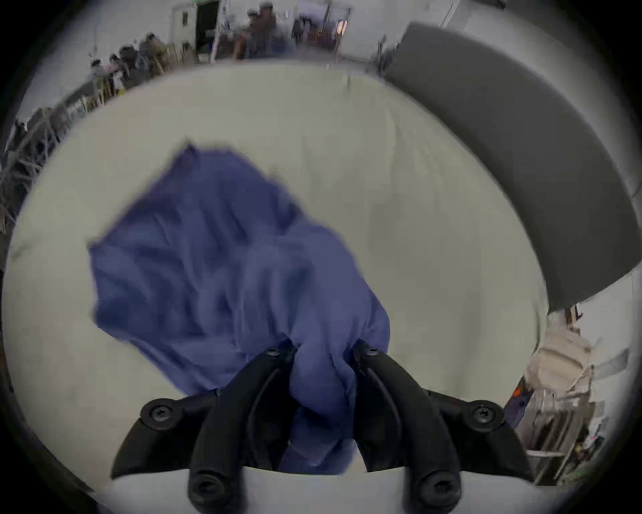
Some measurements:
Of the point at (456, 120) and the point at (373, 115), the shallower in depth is the point at (373, 115).
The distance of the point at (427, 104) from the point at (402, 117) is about 49.4 centimeters.
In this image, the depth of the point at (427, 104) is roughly 60.5 centimeters.
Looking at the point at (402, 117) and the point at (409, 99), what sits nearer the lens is the point at (402, 117).
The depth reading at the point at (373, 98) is 40.5 centimeters.
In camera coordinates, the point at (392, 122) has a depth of 35.2 centimeters.
